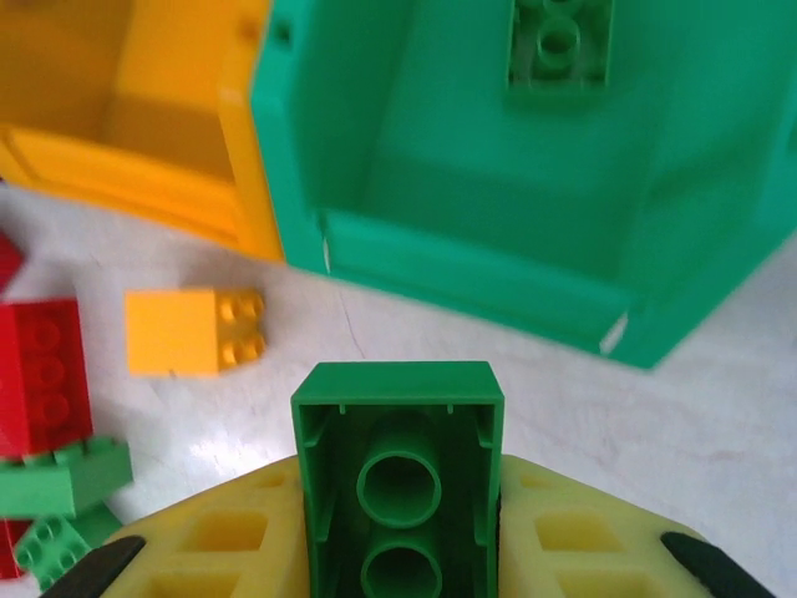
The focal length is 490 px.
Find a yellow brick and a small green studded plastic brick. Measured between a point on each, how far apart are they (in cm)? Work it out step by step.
Yellow brick: pixel (192, 330), depth ≈ 17.6 cm
Small green studded plastic brick: pixel (62, 482), depth ≈ 19.3 cm
Gap across the image ≈ 8.5 cm
Depth gap = 19.3 − 17.6 = 1.7 cm
Straight-line distance = √(gap across the image² + depth gap²) = √(8.5² + 1.7²) = 8.7 cm
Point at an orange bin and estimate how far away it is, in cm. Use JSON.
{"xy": [126, 112], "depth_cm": 20.9}
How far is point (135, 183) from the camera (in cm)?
16.7
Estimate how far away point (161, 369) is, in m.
0.179
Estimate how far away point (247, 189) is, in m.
0.142
